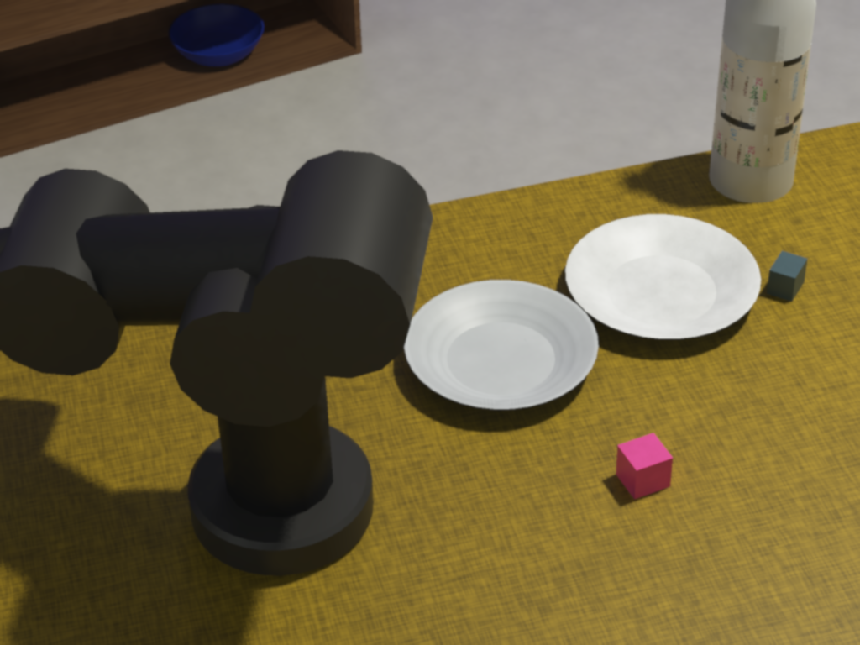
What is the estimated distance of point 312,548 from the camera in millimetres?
1398

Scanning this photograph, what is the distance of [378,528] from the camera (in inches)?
56.96

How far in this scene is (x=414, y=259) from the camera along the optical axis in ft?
4.17

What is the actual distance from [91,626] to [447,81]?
170.5cm

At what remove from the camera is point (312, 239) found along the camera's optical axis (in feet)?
4.04

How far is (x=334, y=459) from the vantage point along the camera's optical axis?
145.3 cm

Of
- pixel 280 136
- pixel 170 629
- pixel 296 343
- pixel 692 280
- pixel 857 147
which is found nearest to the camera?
pixel 296 343

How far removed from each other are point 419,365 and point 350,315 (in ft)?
1.02

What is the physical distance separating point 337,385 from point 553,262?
0.778 ft

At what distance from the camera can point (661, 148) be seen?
2.82m

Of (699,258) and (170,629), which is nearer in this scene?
(170,629)

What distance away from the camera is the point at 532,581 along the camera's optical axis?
55.31 inches

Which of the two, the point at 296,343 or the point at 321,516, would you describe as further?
the point at 321,516

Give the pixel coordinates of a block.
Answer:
(644, 465)

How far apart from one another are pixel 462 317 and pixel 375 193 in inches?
13.88

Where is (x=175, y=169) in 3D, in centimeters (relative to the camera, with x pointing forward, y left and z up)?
(280.5, 36.8, 22.2)

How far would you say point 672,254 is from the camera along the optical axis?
65.94 inches

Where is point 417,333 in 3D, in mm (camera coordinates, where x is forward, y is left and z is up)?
(1584, 10, -9)
